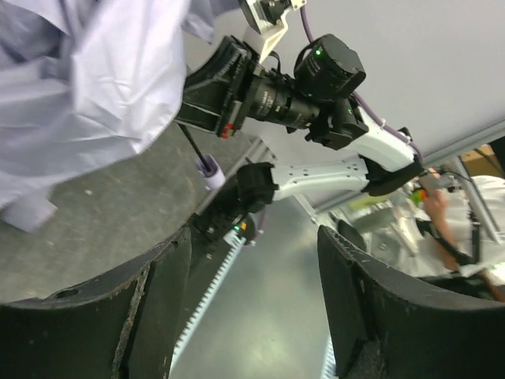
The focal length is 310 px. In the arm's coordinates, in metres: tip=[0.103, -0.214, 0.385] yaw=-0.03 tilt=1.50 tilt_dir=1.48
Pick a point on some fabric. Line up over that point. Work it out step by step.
Fabric: at (93, 70)
Going straight down, the gripper lands at: (45, 336)
Offset right in the picture: about -0.087 m, after correcting for the viewing angle (in raw pixels, the point is right of the landing spot)
Offset up in the picture: about 0.115 m
Picture right, in the arm's axes = (cos(yaw), sin(yaw)) = (cos(-0.03), sin(-0.03)) = (1.000, -0.030)
Picture up, in the arm's axes = (-sin(yaw), cos(yaw)) = (0.030, 1.000)
Move = offset right * picture right + offset up * picture up = -0.087 * (1.000, -0.030) + 0.115 * (0.030, 1.000) = (-0.084, 0.118) m
New position = tip + move = (0.103, -0.214) + (-0.084, 0.118) = (0.019, -0.096) m
Length of the move = sqrt((-0.084)^2 + 0.118^2) = 0.145 m
Lined up to begin with (within 0.02 m)? 0.145 >= 0.02, so no
